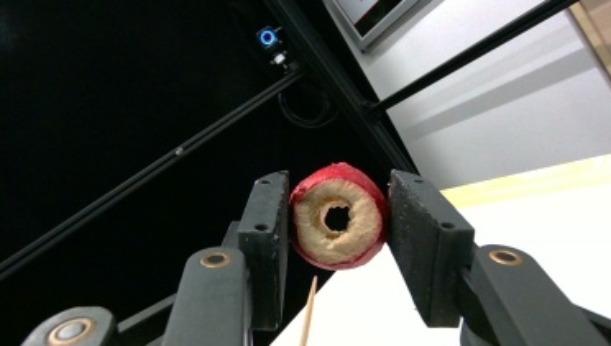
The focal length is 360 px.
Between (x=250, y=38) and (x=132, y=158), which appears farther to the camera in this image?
(x=250, y=38)

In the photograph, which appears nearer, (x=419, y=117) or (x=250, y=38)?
(x=250, y=38)

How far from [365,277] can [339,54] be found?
1.344 metres

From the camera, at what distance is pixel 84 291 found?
106.7cm

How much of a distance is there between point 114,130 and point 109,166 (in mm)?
125

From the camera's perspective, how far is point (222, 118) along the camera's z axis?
4.499ft

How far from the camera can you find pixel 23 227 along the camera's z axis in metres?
1.042

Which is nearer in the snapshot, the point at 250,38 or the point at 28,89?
the point at 28,89

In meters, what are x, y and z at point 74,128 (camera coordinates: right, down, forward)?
(-0.740, -0.142, 1.150)

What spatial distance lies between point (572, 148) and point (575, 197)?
4.388 feet

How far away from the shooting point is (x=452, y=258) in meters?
0.069

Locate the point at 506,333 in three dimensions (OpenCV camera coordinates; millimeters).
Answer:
(30, 24, 52)

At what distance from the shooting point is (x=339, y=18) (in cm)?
178.1

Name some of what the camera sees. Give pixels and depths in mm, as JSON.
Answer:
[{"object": "skewer", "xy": [306, 327], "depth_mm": 479}]

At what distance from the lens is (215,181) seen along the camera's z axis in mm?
1343

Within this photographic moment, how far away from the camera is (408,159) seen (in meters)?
1.753

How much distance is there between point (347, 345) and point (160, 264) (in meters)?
0.962

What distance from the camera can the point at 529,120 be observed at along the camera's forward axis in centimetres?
146.9
